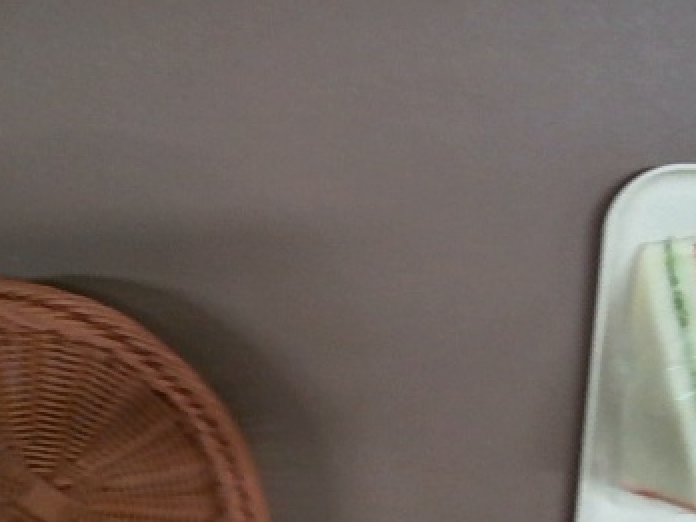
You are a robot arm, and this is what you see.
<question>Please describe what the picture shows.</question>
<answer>The picture shows part of a round brown wicker basket and part of a white tray holding a wrapped sandwich, both resting on a plain greyish-brown surface.</answer>
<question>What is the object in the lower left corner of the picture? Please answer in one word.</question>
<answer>Basket</answer>
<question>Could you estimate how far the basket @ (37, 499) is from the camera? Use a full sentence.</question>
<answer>The basket @ (37, 499) sits 0.460 meters from the camera.</answer>
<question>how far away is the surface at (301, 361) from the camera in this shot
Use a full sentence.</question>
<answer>The range from the camera to the surface at (301, 361) is 0.451 meters.</answer>
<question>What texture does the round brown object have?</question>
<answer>A woven wicker texture</answer>
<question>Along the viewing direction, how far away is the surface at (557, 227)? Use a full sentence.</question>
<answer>In camera coordinates, the surface at (557, 227) has a depth of 0.428 meters.</answer>
